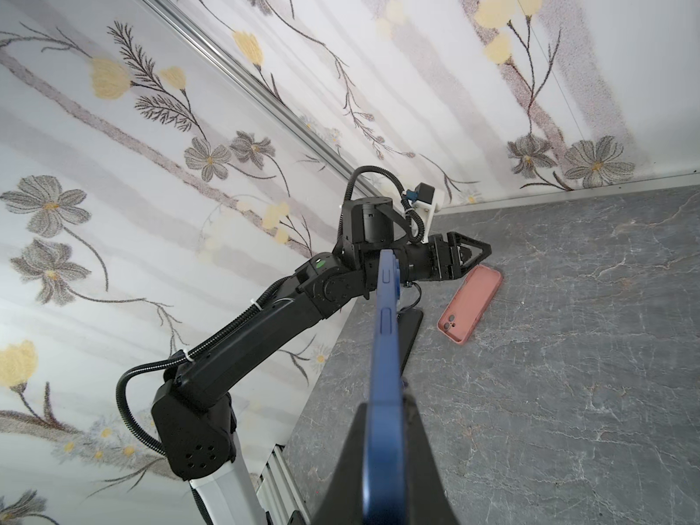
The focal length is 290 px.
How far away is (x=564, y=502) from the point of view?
0.319 m

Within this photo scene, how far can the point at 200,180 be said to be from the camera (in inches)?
29.98

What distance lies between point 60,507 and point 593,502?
0.940m

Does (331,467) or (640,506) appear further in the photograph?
(331,467)

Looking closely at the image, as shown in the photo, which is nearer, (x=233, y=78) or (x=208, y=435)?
(x=208, y=435)

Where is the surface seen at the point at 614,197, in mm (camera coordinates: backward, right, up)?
(-428, 428, 99)

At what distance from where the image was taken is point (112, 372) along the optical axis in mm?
710

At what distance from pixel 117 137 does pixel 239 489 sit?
686mm

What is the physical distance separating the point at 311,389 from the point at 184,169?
2.109ft

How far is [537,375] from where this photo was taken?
0.403m

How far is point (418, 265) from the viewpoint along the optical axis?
0.440m

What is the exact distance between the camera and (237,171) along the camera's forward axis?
79.4 centimetres

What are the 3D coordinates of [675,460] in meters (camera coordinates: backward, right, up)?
(-0.262, 0.324, -0.185)

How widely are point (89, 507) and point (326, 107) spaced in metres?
0.957

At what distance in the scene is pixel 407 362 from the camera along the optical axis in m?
0.619

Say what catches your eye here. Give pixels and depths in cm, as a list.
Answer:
- blue-edged phone (384, 363): 8.1 cm

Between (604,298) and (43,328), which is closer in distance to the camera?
(604,298)

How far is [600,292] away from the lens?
38.3 centimetres
